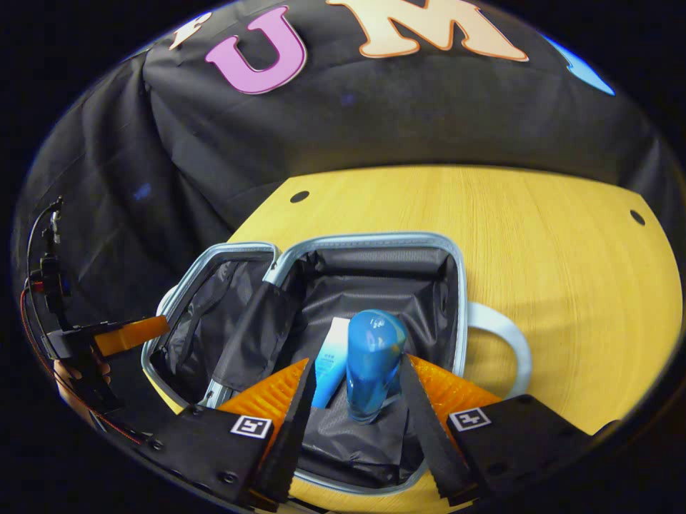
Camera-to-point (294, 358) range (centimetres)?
26 centimetres

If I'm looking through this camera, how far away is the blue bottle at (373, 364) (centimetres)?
12 centimetres

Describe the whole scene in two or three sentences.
An open case with a dark lining and pale grey-blue trim sits on a light wooden table, holding a white-and-blue item and a shiny blue object between a gripper's orange-and-black fingers. Another orange-tipped gripper is visible at the left. Black fabric hangs behind the table, with large colourful letters along the top.

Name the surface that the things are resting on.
A light wooden table

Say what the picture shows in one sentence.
A gripper with orange-and-black fingers is around a shiny blue object over an open, dark-lined case on a wooden table.

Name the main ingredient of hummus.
Chickpeas

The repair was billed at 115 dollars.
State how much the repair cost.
The repair cost 115 dollars.

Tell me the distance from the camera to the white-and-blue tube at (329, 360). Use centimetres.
24 centimetres

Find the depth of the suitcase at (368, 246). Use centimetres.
28 centimetres

